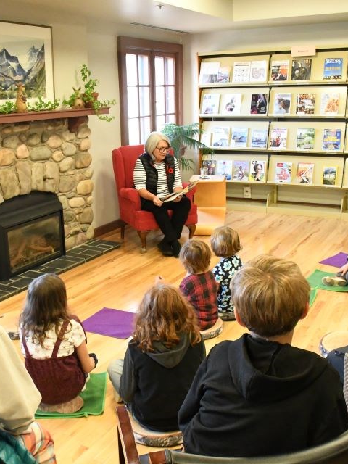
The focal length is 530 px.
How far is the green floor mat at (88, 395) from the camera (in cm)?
271.3
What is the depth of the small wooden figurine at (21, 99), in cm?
426.6
